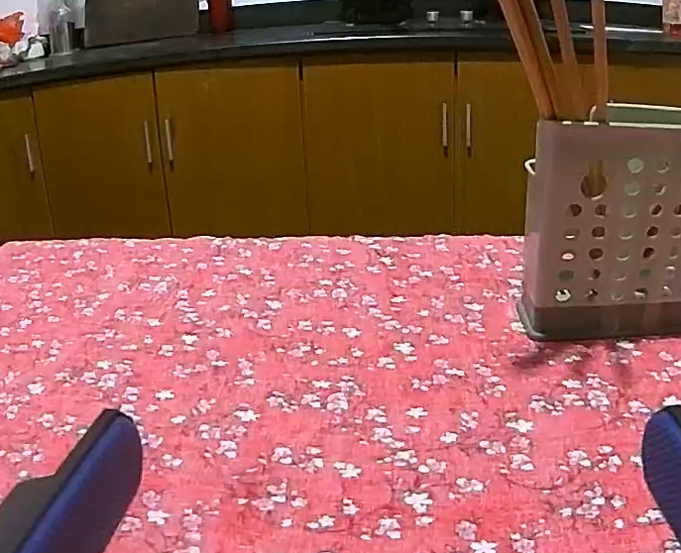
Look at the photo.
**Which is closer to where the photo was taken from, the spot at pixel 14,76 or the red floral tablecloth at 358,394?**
the red floral tablecloth at 358,394

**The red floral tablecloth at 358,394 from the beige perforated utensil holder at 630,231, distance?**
about 0.192m

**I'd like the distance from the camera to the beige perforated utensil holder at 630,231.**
about 0.344m

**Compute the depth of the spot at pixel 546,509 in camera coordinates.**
about 0.247m

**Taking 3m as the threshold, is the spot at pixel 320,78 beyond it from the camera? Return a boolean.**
false

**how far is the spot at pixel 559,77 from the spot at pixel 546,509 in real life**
about 0.223m

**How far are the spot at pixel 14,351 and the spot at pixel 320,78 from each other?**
about 1.182m

